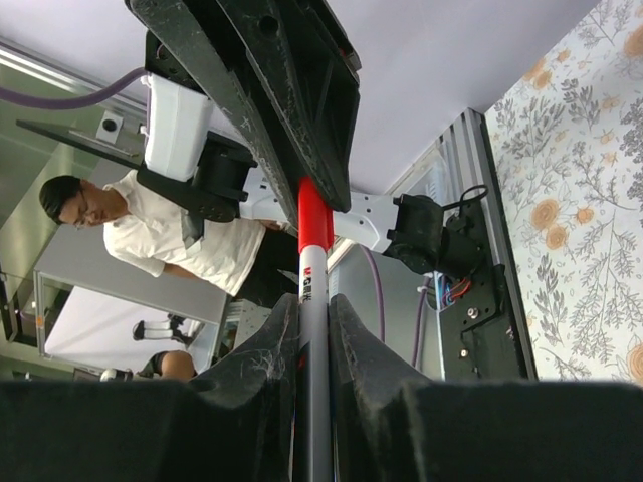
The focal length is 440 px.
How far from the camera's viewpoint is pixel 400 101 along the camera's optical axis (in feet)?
2.568

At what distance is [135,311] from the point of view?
2.510 m

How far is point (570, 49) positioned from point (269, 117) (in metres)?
0.582

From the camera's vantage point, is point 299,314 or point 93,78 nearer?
point 299,314

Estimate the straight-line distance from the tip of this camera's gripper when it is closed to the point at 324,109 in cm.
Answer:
10.7

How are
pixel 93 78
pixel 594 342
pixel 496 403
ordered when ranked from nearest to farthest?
pixel 496 403 < pixel 594 342 < pixel 93 78

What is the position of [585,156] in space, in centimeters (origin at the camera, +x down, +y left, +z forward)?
(-9.9, -30.7, 50.7)

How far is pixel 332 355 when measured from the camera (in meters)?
0.110

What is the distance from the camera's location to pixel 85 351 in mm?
2658

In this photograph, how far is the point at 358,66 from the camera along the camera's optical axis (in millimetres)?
224

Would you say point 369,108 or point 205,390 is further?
point 369,108

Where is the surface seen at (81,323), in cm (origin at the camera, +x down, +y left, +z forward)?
(49.4, 142.7, 254.8)

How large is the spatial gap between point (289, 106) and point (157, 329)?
2.647m

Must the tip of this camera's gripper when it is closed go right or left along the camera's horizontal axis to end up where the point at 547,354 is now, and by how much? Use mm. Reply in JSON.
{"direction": "right", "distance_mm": 242}

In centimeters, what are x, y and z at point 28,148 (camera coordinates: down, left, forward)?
(-58.8, 185.6, 271.2)

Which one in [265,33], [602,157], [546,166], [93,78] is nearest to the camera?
[265,33]

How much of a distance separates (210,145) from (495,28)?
470mm

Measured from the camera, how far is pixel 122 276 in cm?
235.3

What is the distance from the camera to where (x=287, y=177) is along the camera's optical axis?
18.9 cm

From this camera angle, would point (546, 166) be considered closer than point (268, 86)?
No

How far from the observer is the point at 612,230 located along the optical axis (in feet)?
1.453

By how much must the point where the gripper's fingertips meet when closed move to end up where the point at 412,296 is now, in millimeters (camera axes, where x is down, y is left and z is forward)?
(74, -154, 579)

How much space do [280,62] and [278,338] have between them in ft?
0.407

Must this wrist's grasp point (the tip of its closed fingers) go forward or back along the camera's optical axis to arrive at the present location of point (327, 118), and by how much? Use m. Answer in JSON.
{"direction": "forward", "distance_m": 0.066}

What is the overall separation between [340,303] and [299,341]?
0.016 metres

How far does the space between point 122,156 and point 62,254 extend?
1818 millimetres

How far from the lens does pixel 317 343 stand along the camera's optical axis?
0.119 m
